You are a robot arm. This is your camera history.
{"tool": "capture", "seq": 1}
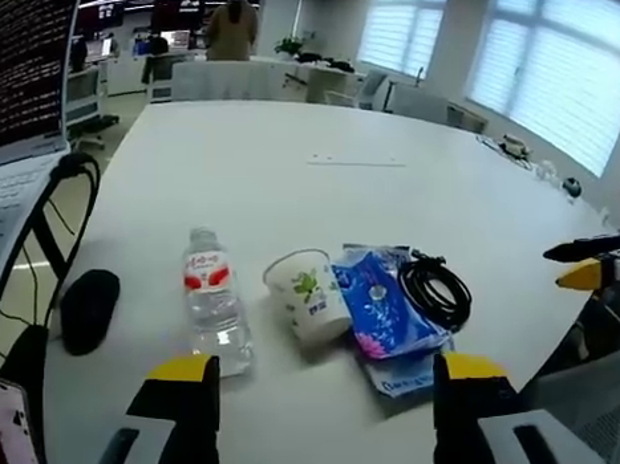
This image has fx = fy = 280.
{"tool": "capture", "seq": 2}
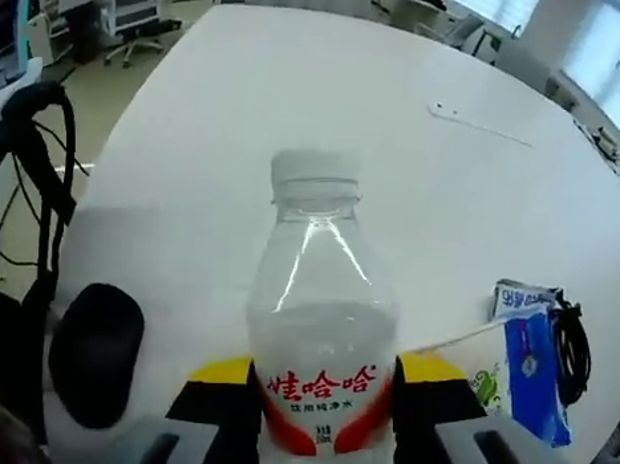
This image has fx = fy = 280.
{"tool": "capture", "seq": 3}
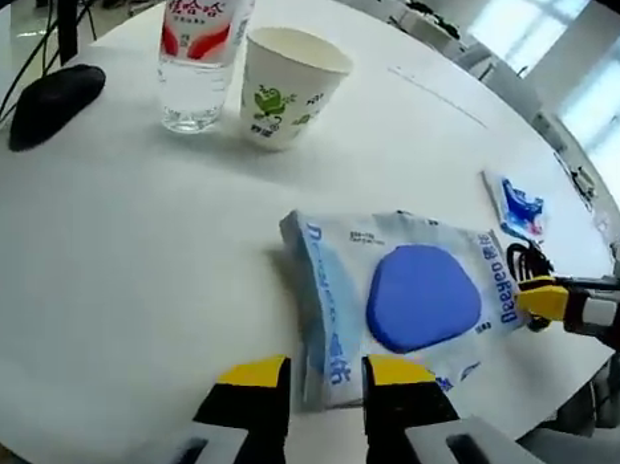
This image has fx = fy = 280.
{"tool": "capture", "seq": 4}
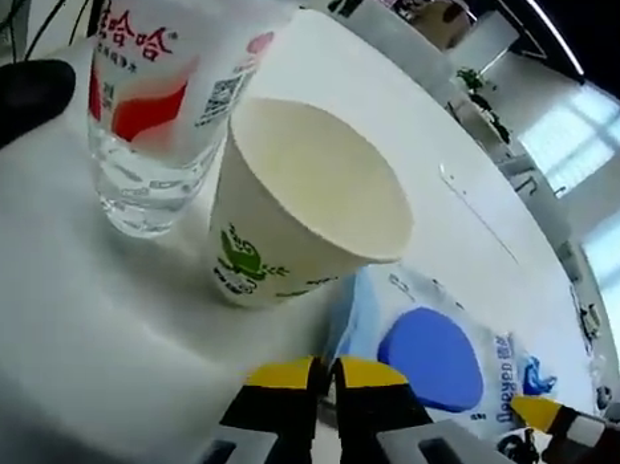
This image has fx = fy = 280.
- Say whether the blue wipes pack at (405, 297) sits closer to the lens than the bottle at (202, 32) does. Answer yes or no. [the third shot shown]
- no
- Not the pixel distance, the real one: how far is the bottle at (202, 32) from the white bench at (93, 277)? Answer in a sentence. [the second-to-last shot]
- Measured point to point, the bottle at (202, 32) and the white bench at (93, 277) are 15 centimeters apart.
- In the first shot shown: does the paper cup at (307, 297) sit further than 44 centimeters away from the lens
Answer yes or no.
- no
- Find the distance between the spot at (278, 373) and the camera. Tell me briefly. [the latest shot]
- The depth of the spot at (278, 373) is 9 centimeters.
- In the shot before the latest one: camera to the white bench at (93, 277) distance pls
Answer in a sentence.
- Measured from the camera, the white bench at (93, 277) is 12 centimeters away.
